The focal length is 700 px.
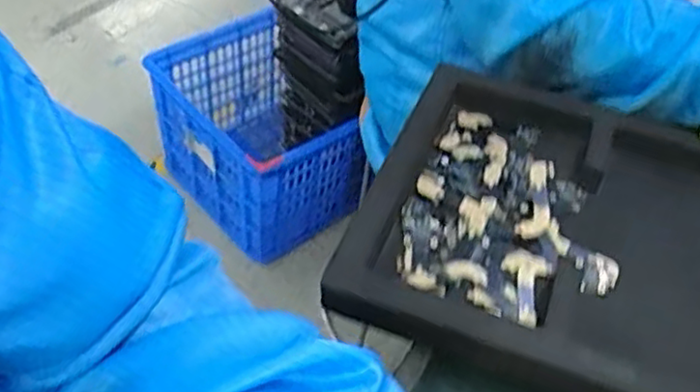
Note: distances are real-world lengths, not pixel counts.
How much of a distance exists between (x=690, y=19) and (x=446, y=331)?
0.283 metres

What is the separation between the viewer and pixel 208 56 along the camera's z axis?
4.359ft

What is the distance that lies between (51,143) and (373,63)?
54.4 centimetres

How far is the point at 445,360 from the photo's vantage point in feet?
1.290

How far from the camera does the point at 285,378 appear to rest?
0.290 meters

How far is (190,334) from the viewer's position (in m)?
0.317

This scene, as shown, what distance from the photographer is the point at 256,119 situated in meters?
1.488

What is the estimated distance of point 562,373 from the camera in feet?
1.162

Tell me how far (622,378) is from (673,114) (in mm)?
241

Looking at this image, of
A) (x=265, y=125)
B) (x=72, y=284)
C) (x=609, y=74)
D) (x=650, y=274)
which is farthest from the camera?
(x=265, y=125)

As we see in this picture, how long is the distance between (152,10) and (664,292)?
1.597 m

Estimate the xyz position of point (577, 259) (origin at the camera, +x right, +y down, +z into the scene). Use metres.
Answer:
(0.141, 0.039, 0.425)

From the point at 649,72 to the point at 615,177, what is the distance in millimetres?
82

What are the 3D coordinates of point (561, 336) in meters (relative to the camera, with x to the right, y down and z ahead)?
(0.112, 0.075, 0.366)

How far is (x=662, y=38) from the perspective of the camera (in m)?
0.468

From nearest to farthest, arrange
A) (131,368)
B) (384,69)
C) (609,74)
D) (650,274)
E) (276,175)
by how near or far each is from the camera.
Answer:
(131,368) → (650,274) → (609,74) → (384,69) → (276,175)

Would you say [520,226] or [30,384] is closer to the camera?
[30,384]

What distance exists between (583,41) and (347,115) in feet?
2.337

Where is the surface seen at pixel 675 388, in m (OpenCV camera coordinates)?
(0.164, 0.097, 0.346)

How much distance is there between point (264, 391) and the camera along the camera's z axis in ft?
0.946

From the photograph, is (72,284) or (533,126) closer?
(72,284)

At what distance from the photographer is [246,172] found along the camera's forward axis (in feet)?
3.754

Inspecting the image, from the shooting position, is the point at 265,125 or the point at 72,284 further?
the point at 265,125
